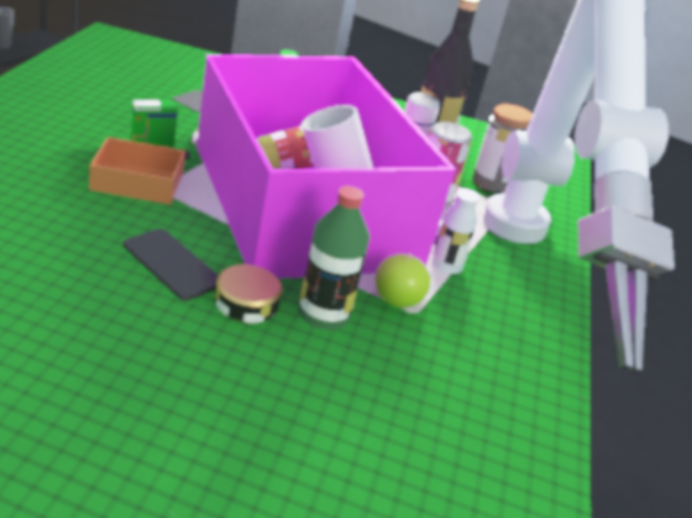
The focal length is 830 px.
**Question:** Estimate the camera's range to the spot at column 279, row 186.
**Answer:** 105.2 centimetres

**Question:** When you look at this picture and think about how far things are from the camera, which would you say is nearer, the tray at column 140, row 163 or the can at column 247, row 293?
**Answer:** the can

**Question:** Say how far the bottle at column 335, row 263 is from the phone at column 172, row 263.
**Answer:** 23.9 centimetres

